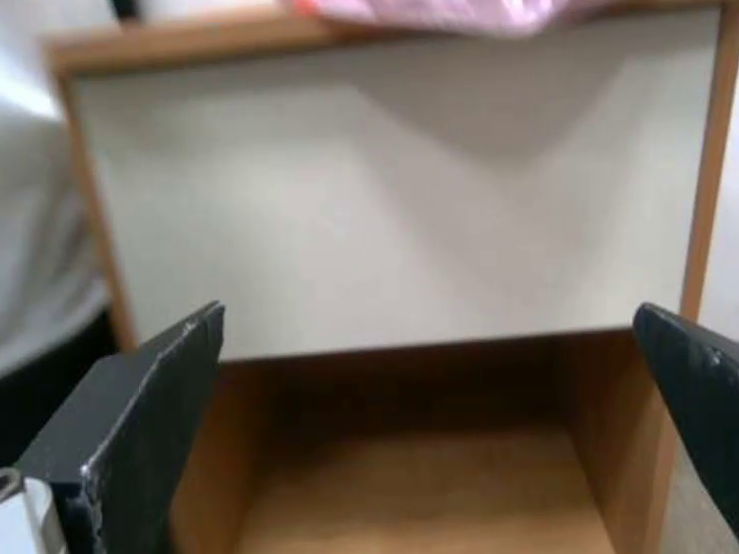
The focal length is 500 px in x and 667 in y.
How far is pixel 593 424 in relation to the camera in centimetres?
47.4

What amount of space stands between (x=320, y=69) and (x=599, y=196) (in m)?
0.167

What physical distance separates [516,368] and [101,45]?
1.767ft

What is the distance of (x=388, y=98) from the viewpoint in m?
0.271

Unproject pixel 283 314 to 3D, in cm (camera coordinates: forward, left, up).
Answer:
(31.8, 5.5, -1.8)

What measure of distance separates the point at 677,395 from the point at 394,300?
0.214 m

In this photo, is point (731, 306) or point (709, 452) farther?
point (731, 306)

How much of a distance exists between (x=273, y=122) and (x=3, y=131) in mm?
180

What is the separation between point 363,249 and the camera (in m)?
0.301

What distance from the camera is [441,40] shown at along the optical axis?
25.9 centimetres

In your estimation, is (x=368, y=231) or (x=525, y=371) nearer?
(x=368, y=231)

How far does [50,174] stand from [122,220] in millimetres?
88

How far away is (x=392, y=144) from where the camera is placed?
0.280 meters

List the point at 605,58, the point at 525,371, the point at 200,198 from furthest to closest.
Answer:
the point at 525,371 → the point at 200,198 → the point at 605,58

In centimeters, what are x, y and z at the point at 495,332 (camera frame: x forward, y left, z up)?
(31.5, -8.1, -2.7)

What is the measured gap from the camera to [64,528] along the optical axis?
0.072m

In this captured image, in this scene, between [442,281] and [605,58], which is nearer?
[605,58]

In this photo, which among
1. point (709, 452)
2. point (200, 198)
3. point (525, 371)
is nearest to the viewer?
point (709, 452)

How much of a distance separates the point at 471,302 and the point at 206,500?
0.280 m

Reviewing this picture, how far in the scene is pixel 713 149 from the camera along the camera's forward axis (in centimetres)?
27.3

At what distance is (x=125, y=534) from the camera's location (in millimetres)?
81

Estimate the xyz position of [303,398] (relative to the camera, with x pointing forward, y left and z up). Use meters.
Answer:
(0.649, 0.087, -0.120)

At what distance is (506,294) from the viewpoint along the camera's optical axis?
30.7cm
